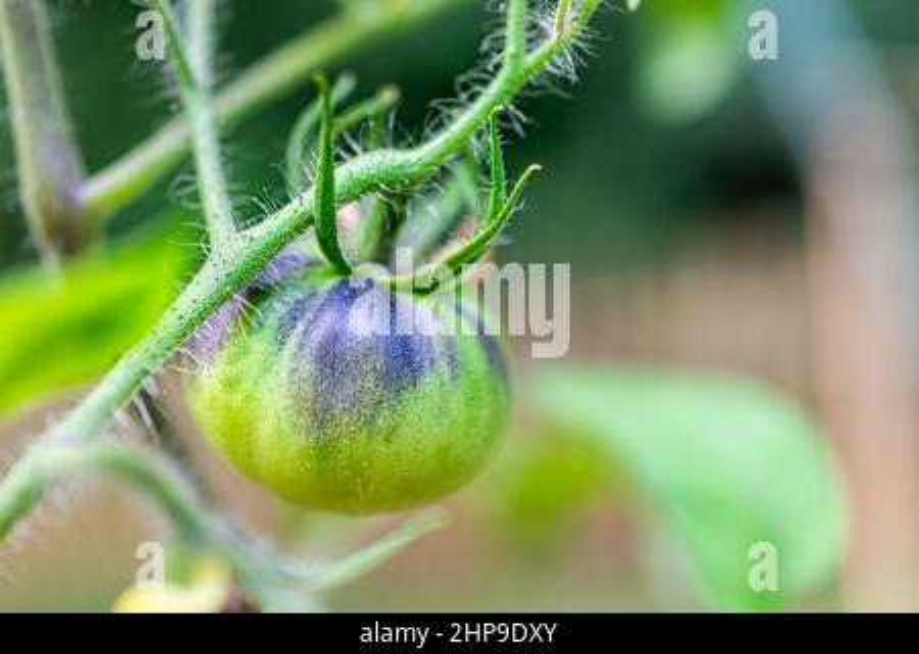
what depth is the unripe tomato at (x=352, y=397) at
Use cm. 26.8 cm
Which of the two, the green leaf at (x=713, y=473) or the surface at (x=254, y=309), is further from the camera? the green leaf at (x=713, y=473)
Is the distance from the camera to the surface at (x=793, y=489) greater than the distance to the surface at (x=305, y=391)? yep
